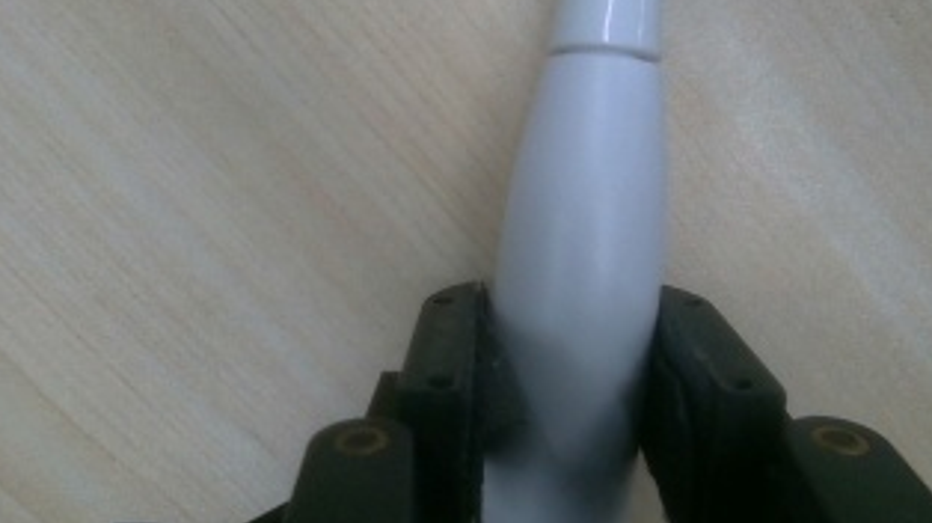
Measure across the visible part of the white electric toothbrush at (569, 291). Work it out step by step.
Real span ≈ 2.2 cm
Opposite edges: (495, 284), (657, 300)
Span in pixels = sqrt((657 - 495)^2 + (300 - 284)^2) = 163 px
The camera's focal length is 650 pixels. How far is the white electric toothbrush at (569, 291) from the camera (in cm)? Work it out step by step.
Depth = focal length * real span / span in pixels = 650 * 2.2 / 163 = 8.8 cm
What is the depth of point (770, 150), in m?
0.11
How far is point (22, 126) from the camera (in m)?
0.11
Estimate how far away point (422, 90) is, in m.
0.10
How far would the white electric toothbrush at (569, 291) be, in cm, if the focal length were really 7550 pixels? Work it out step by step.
Depth = focal length * real span / span in pixels = 7550 * 2.2 / 163 = 101.9 cm
